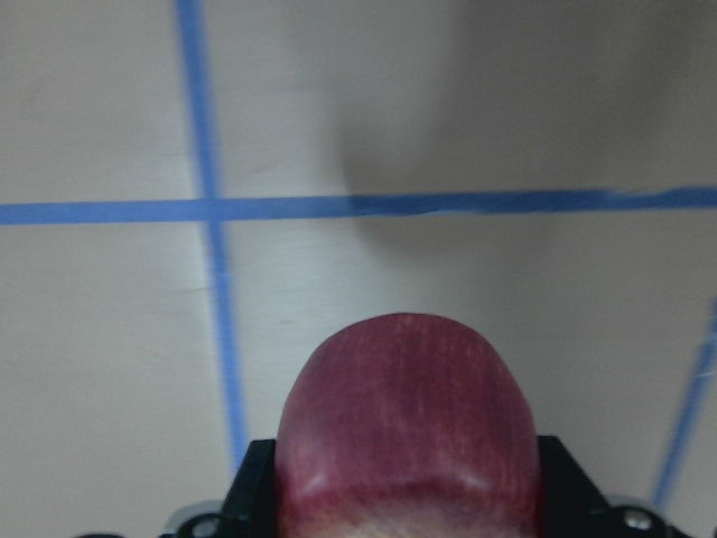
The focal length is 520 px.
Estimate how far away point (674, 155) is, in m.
0.212
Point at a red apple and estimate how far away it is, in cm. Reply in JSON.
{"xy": [407, 439], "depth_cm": 12.7}
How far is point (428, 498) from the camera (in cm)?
12.2
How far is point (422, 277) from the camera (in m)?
0.238
